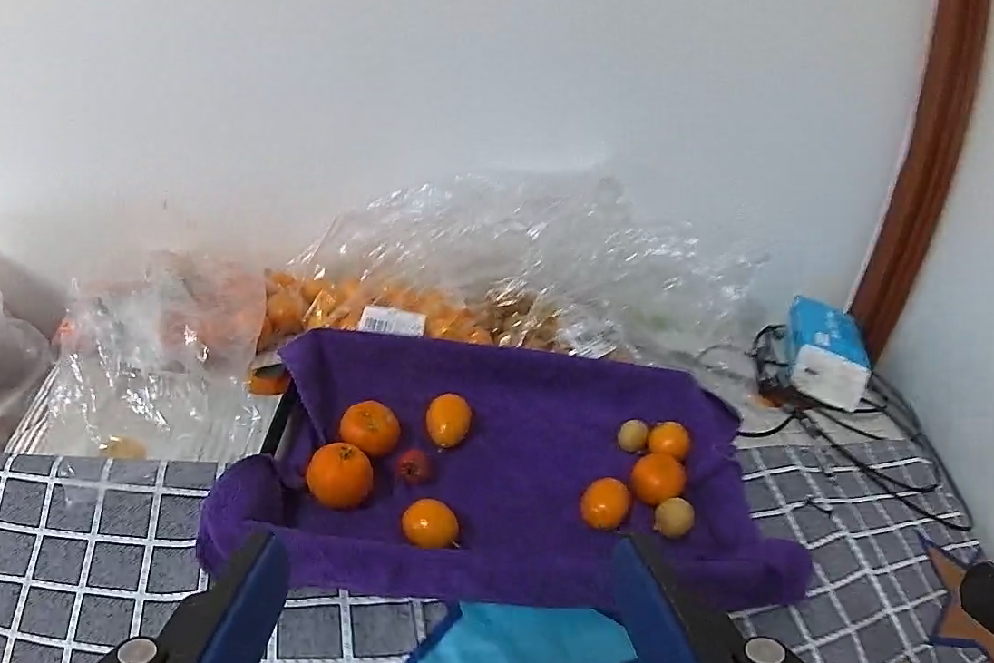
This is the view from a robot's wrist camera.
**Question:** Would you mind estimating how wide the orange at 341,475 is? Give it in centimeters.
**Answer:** ~4 cm

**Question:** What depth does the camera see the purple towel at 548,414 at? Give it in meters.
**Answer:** ~0.45 m

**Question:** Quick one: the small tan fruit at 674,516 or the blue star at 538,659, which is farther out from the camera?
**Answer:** the small tan fruit

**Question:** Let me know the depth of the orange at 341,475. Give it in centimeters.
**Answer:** ~34 cm

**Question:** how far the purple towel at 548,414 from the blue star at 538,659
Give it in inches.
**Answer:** ~8 in

